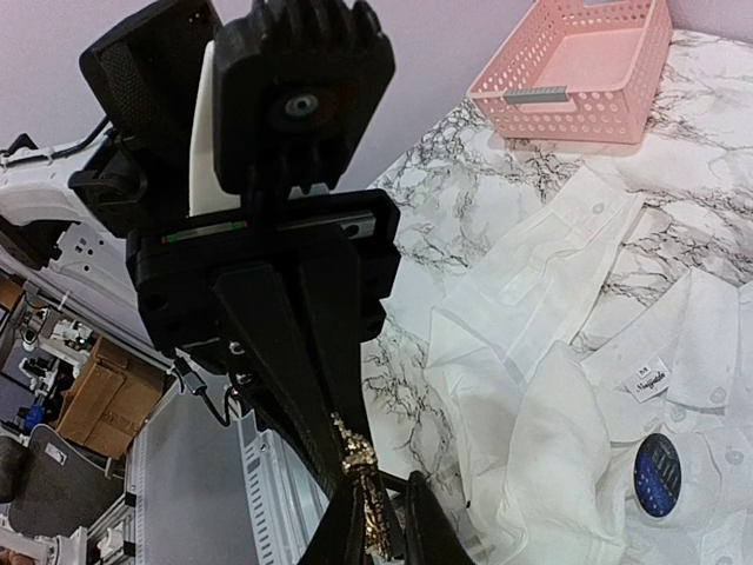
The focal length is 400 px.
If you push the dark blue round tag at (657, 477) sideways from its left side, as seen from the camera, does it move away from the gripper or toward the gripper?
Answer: away from the gripper
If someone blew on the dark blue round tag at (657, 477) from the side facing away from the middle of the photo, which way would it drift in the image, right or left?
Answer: left
